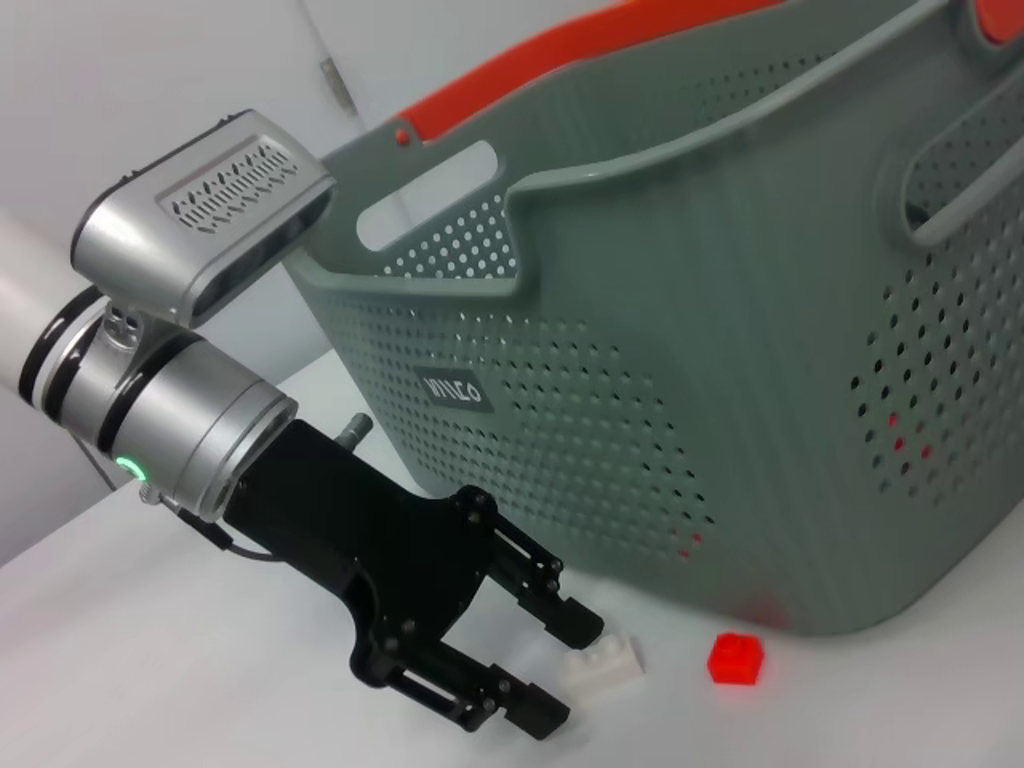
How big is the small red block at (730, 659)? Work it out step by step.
True size: about 1.9 cm
Endpoints: (708, 659), (762, 659)
Apparent size = 762 - 708 = 54 px
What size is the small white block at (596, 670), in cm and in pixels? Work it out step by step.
True size: about 3.2 cm
Endpoints: (562, 685), (634, 654)
Apparent size = sqrt((634 - 562)^2 + (685 - 654)^2) = 78 px
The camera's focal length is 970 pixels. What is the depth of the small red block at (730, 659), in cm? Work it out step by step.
Distance = focal length * true size / apparent size = 970 * 1.9 / 54 = 34.1 cm
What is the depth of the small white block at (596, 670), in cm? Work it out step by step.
Distance = focal length * true size / apparent size = 970 * 3.2 / 78 = 39.8 cm
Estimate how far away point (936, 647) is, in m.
0.34
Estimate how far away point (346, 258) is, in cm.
56.4
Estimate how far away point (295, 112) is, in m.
0.89
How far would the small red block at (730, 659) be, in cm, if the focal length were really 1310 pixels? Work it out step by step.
Distance = focal length * true size / apparent size = 1310 * 1.9 / 54 = 46.1 cm
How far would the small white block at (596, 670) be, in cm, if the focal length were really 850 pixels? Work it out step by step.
Distance = focal length * true size / apparent size = 850 * 3.2 / 78 = 34.9 cm
